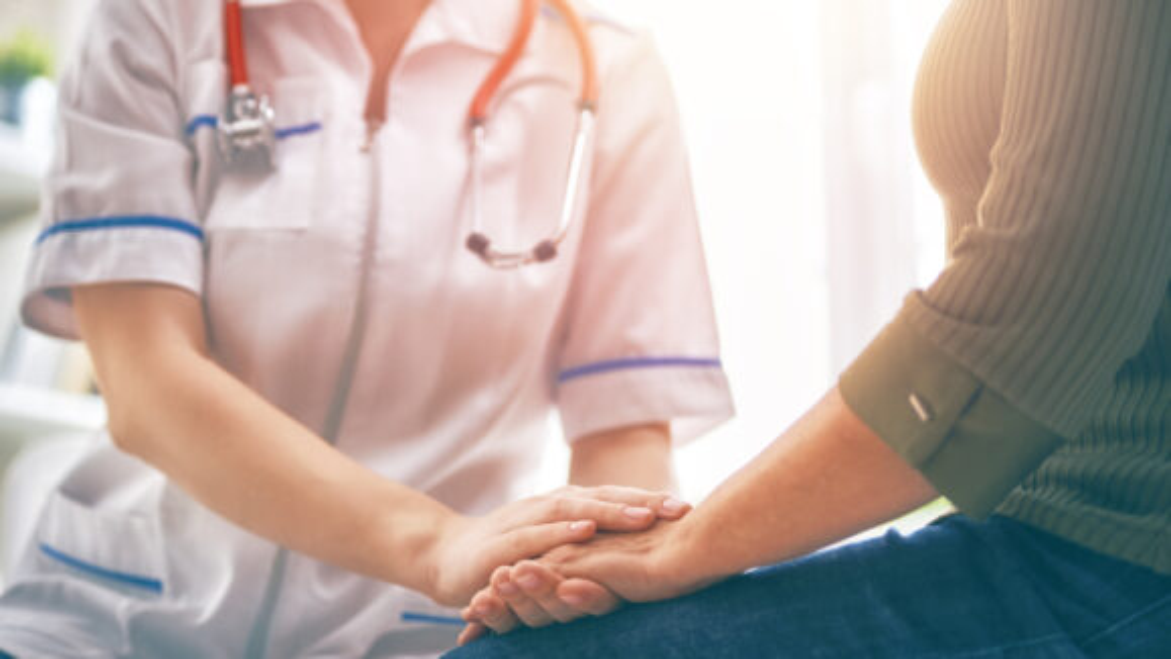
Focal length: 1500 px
* **the sleeve cuff @ (943, 419) length estimate:** 12 centimeters
* **d(the stethoscope chest piece @ (247, 128), the sleeve cuff @ (943, 419)):** 66 centimeters
* **the stethoscope chest piece est. width:** 5 centimeters
